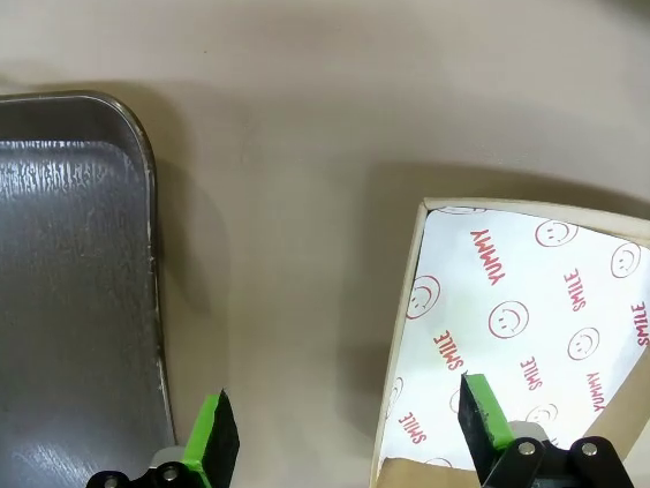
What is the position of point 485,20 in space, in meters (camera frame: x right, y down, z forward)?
(0.056, -0.080, 0.126)

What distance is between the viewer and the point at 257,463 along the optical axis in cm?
19.2

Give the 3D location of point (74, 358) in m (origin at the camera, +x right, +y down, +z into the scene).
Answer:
(-0.126, 0.055, 0.177)

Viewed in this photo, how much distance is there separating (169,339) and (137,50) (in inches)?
4.76

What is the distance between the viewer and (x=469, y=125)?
0.14 meters

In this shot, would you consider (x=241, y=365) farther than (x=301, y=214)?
Yes

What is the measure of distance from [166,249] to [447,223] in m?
0.11

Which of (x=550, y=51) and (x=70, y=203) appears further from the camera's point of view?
(x=70, y=203)

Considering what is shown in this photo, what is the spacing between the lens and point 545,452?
8.8 cm

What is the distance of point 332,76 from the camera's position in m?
0.14

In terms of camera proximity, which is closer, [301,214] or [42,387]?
[301,214]

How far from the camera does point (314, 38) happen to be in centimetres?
13.3

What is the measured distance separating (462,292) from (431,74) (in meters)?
0.08

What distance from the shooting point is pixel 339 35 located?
0.13 meters

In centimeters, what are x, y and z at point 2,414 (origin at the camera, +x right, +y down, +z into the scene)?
(-21.5, 10.9, 20.0)

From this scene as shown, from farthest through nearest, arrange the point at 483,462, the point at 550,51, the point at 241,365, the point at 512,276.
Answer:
the point at 241,365
the point at 512,276
the point at 550,51
the point at 483,462

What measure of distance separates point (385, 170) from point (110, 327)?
0.14m

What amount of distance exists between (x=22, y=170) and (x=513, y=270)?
0.21 meters

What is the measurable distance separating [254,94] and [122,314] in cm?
10.8

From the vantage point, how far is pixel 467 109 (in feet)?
0.45

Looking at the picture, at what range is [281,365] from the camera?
172 millimetres

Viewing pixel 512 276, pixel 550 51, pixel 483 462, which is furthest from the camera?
pixel 512 276

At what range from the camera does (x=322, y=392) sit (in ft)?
0.58
